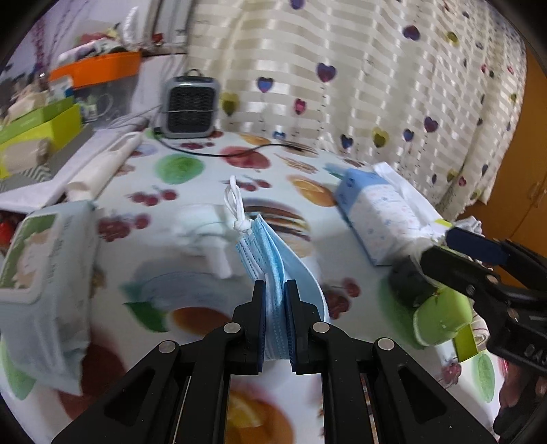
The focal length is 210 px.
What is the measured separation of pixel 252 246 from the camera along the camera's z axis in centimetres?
12.9

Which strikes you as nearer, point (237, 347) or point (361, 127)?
point (237, 347)

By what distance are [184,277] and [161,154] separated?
0.840ft

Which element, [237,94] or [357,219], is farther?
[237,94]

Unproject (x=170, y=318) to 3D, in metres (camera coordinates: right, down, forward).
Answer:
(-0.082, 0.069, 0.146)

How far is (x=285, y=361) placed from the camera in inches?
5.64

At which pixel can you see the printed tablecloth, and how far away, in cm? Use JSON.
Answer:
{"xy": [191, 171], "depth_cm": 29.9}

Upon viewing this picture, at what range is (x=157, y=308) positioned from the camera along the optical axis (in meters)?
0.148

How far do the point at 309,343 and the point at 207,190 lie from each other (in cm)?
24.5

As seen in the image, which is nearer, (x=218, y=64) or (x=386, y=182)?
(x=386, y=182)

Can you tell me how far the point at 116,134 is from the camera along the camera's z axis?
365 mm

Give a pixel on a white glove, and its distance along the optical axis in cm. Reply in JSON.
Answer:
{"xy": [209, 236], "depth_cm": 17.7}

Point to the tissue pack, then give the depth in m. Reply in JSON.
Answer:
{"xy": [376, 212], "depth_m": 0.234}

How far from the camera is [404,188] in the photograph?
250mm

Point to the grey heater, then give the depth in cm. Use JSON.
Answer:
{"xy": [190, 106], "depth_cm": 33.5}

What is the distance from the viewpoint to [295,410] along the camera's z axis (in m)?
0.115

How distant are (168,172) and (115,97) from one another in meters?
0.424

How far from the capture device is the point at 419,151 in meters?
0.650

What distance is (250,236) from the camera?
0.132 metres

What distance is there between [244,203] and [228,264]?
0.359ft

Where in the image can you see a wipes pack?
(44, 260)

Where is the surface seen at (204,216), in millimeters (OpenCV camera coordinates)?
(-59, -13, 178)
